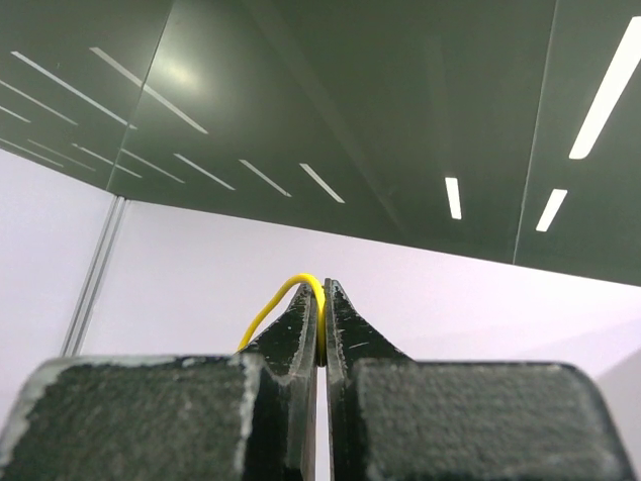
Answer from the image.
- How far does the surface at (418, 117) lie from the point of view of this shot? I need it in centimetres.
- 64.6 cm, roughly.
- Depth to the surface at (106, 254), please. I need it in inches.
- Approximately 38.4 in.
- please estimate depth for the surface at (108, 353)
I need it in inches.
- It's 36.2 in away.
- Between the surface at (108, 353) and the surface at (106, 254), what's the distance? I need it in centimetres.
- approx 23.9 cm
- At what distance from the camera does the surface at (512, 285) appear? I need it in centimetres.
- 63.2 cm.
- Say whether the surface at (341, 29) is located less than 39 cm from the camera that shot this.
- No
